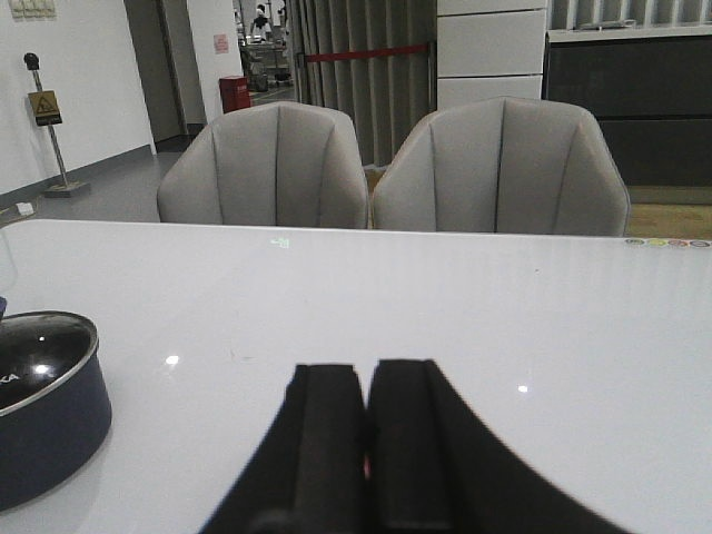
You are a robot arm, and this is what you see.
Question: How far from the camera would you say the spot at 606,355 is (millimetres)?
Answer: 560 mm, roughly.

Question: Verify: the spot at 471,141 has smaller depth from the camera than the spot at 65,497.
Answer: Nope.

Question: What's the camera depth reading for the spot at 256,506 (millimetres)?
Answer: Its depth is about 78 mm.

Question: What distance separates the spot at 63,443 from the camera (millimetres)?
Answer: I'd say 426 mm.

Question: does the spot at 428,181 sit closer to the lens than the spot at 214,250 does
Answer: Nope.

